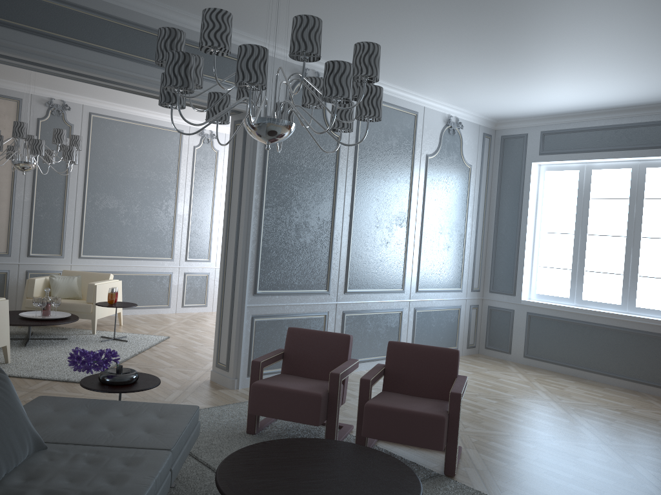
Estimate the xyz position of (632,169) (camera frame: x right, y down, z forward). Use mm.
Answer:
(3043, -690, 5772)

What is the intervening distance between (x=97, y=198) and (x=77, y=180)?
32 cm

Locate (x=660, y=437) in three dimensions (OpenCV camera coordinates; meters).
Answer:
(2.36, 1.43, 4.10)

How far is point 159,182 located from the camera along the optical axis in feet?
25.7

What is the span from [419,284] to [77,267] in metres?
4.27

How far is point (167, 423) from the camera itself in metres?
2.57

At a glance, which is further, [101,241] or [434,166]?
[101,241]

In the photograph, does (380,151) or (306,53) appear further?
(380,151)

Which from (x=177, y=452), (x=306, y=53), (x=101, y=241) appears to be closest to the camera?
(x=306, y=53)

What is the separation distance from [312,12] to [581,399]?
12.8ft

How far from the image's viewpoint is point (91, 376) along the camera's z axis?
10.3 ft

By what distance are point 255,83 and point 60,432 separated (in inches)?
64.7

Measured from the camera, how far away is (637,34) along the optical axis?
377 cm

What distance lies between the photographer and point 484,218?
6.70 meters

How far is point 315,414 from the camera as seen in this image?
3253 millimetres

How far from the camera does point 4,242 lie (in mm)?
6610

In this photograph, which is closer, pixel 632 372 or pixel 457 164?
pixel 632 372

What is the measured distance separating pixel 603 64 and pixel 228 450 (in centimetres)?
387

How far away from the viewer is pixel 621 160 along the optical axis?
5802mm

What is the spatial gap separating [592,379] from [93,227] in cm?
606

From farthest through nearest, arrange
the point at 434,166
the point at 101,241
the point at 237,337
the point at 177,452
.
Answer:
the point at 101,241, the point at 434,166, the point at 237,337, the point at 177,452

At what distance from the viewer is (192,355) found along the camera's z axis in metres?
5.57

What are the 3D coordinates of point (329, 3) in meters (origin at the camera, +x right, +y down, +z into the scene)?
(-0.01, -1.49, 3.65)
